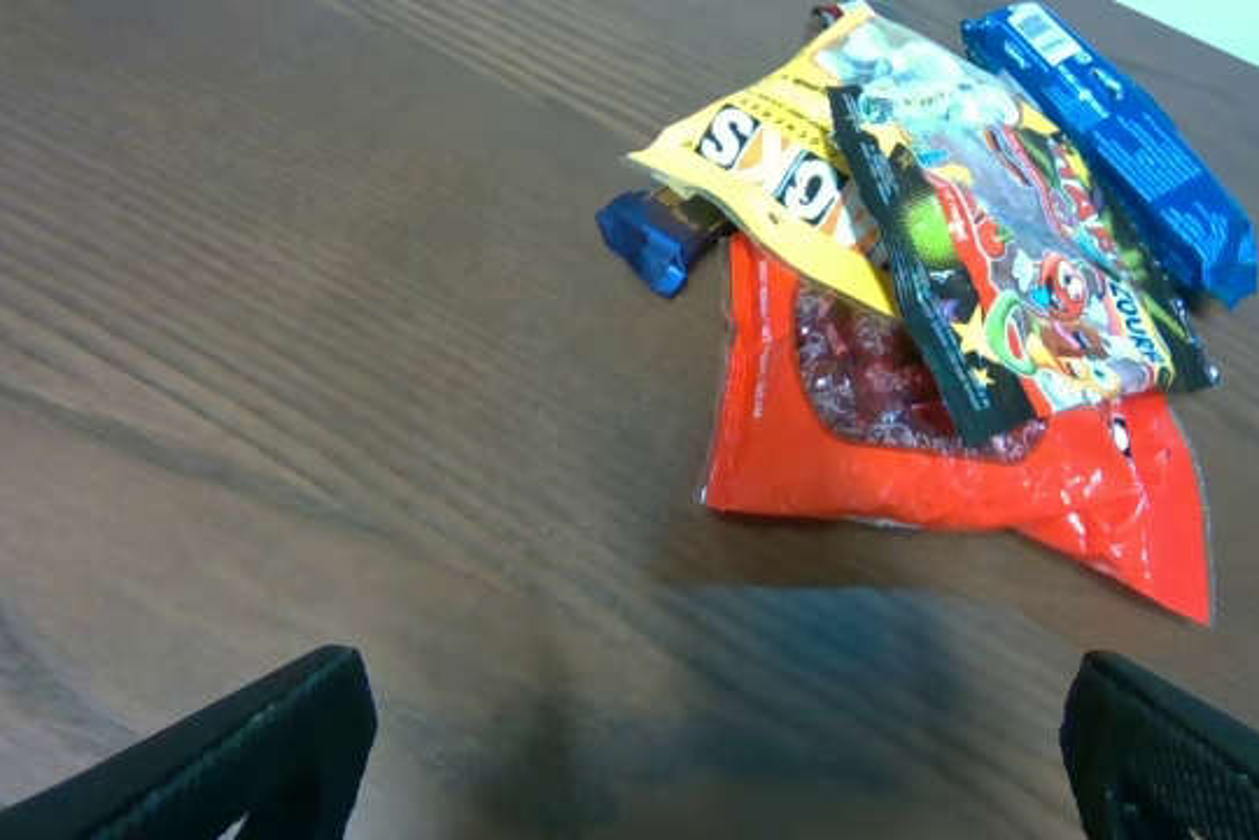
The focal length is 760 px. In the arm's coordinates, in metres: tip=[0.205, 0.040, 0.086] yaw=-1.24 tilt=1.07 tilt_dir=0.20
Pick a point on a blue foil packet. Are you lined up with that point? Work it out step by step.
Blue foil packet: pixel (1024, 47)
Going straight down, the gripper lands at: (604, 797)
Gap right in the image ~ 0.163 m
Gap up in the image ~ 0.320 m
Image right, in the arm's axes = (cos(yaw), sin(yaw)) = (cos(-1.24), sin(-1.24)) = (0.325, -0.946)
Image up, in the arm's axes = (-sin(yaw), cos(yaw)) = (0.946, 0.325)
Move = gap right * image right + gap up * image up = 0.163 * (0.325, -0.946) + 0.320 * (0.946, 0.325) = (0.356, -0.050) m
Goal = tip + move = (0.205, 0.040) + (0.356, -0.050) = (0.561, -0.010) m
Distance to move = sqrt(0.356**2 + (-0.050)**2) = 0.359 m
Lined up (within 0.02 m)? 0.359 >= 0.02, so no
